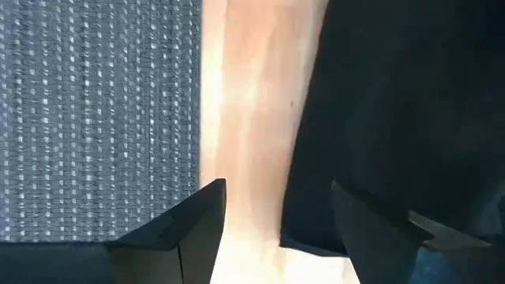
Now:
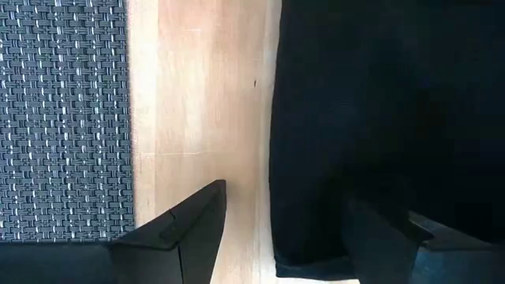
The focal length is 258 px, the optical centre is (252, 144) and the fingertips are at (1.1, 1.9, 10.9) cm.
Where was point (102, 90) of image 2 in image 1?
[180, 107]
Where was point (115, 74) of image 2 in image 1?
[190, 96]
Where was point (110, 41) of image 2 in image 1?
[188, 73]
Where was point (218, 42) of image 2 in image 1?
[265, 74]
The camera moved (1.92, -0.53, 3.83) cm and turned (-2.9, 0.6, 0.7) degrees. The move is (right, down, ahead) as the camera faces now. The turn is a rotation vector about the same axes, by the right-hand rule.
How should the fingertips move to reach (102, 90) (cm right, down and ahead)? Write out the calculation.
Match in image 1: (180, 107)
Lens distortion: small
Without the rotation = (180, 107) rotated by (2.9, -0.6, -0.7) degrees = (176, 94)
Disparity in x = 176 - 102 = 74 px
Pixels from centre = 176 - 252 = -76 px
Depth = (focal length · move right - pixels from centre · move ahead) / disparity = (258 · 1.92 - (-76) · 3.83) / 74 = (495.36 - (-291.08)) / 74 = 786.44 / 74 = 10.6 cm
Right of the camera = (x - centre x) · depth / focal length = (102 - 252) · 10.6 / 258 = -6.2 cm
Down from the camera = (y - centre y) · depth / focal length = (90 - 144) · 10.6 / 258 = -2.2 cm
From the fingertips = (right, down, depth) - fingertips = (-6.2, -2.2, 10.6) - (1.1, 1.9, 10.9) = (-7.3, -4.1, -0.3) cm
Between the fingers? no
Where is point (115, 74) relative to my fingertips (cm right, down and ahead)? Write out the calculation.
Match in image 1: (190, 96)
Lens distortion: small
Without the rotation = (190, 96) rotated by (2.9, -0.6, -0.7) degrees = (186, 83)
Disparity in x = 186 - 115 = 71 px
Pixels from centre = 186 - 252 = -66 px
Depth = (focal length · move right - pixels from centre · move ahead) / disparity = (258 · 1.92 - (-66) · 3.83) / 71 = (495.36 - (-252.78)) / 71 = 748.14 / 71 = 10.5 cm
Right of the camera = (x - centre x) · depth / focal length = (115 - 252) · 10.5 / 258 = -5.6 cm
Down from the camera = (y - centre y) · depth / focal length = (74 - 144) · 10.5 / 258 = -2.8 cm
From the fingertips = (right, down, depth) - fingertips = (-5.6, -2.8, 10.5) - (1.1, 1.9, 10.9) = (-6.7, -4.7, -0.4) cm
Between the fingers? no
